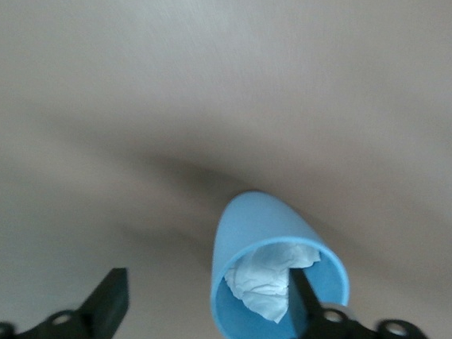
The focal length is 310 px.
[request] How should I move — left/right, up/down — so the gripper aims at the cup at (255, 221) (m)?
[reply] right 0.028, up 0.020
[request] Which side would I find the white paper at (257, 279) on relative to my fingers, left or right?
[reply] right
[request] In the wrist cam, what up/down offset separates the end effector's pointing axis from the white paper at (257, 279) (m)?
[reply] down 0.024
